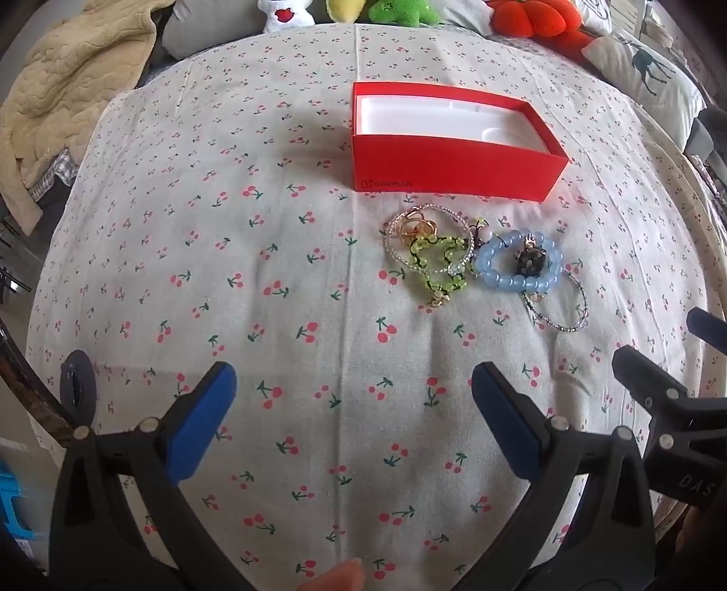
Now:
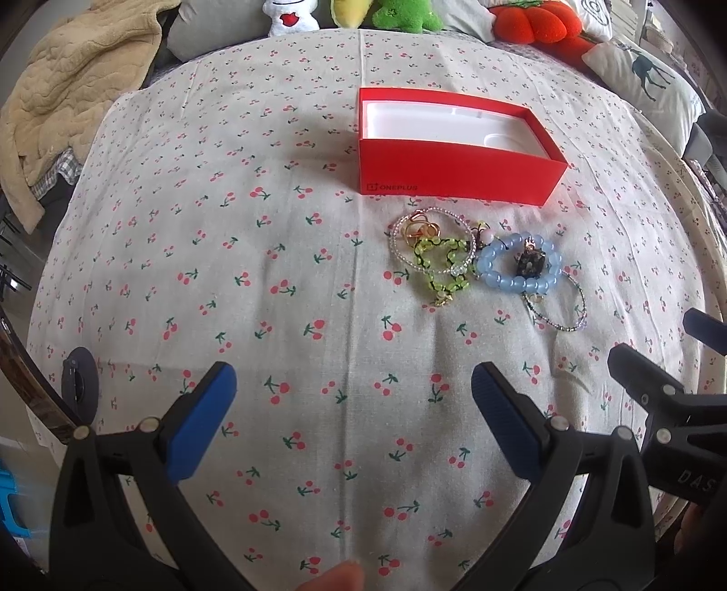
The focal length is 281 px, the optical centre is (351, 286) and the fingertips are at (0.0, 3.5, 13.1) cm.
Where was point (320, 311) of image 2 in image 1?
[313, 313]
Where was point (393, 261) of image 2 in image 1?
[389, 260]
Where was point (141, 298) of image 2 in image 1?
[135, 301]
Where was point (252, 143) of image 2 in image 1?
[245, 141]
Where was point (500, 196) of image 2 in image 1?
[499, 192]
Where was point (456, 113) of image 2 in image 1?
[454, 107]
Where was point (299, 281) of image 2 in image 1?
[291, 282]
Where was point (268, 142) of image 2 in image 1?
[261, 139]
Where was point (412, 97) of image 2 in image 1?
[408, 92]
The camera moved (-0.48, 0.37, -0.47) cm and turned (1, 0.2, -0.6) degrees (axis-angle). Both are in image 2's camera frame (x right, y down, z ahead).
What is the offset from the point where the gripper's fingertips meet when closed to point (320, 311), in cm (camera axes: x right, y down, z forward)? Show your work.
Same point in image 1: (313, 313)
Lens distortion: small
With the camera's turn undone = (313, 313) rotated by (-1, -0.2, 0.6) degrees = (312, 318)
Disparity in x = 312 - 320 = -8 px, too small to triangulate
Depth ≈ 17.4 cm
Right of the camera = (x - centre x) * depth / focal length = (320 - 351) * 17.4 / 281 = -1.9 cm
Down from the camera = (y - centre y) * depth / focal length = (311 - 286) * 17.4 / 281 = 1.5 cm
Offset = (right, down, depth) - fingertips = (-1.9, 1.5, 17.4) - (0.0, 3.5, 13.1) = (-1.9, -2.0, 4.3) cm
If I closed now, would that point be between the fingertips? no
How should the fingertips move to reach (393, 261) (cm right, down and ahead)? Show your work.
Same point in image 1: (389, 260)
Lens distortion: small
With the camera's turn undone = (389, 260) rotated by (-1, -0.2, 0.6) degrees = (388, 265)
Disparity in x = 388 - 393 = -5 px, too small to triangulate
Depth ≈ 19.1 cm
Right of the camera = (x - centre x) * depth / focal length = (393 - 351) * 19.1 / 281 = 2.9 cm
Down from the camera = (y - centre y) * depth / focal length = (261 - 286) * 19.1 / 281 = -1.7 cm
Offset = (right, down, depth) - fingertips = (2.9, -1.7, 19.1) - (0.0, 3.5, 13.1) = (2.9, -5.2, 6.0) cm
If I closed now, would that point be between the fingertips? no
